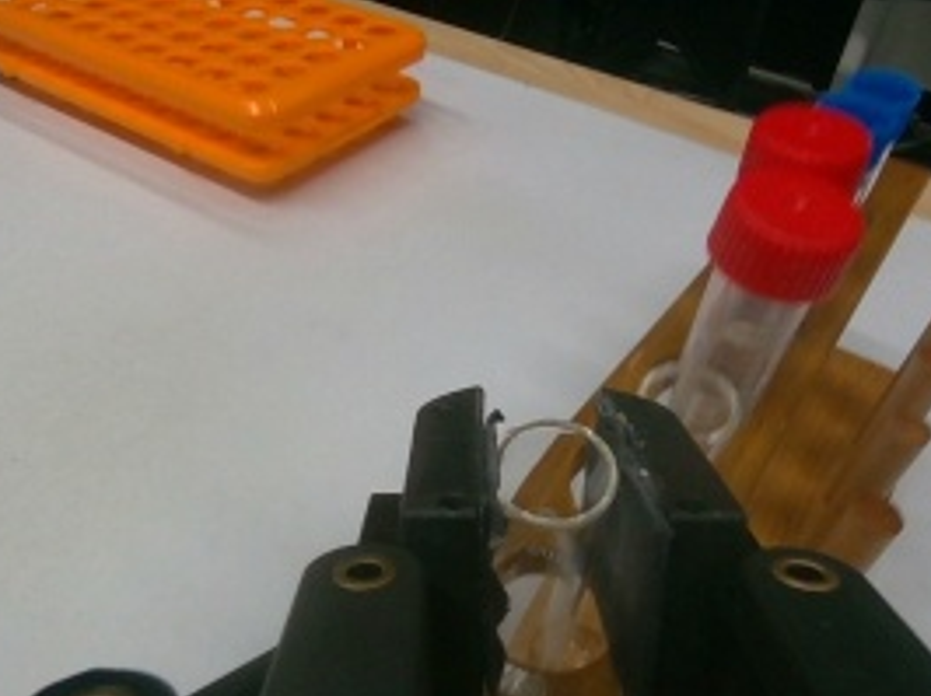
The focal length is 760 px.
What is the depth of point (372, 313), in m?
0.301
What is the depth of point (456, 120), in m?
0.422
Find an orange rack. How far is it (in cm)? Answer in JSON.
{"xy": [246, 78], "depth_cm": 33.6}
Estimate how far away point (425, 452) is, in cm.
8.9
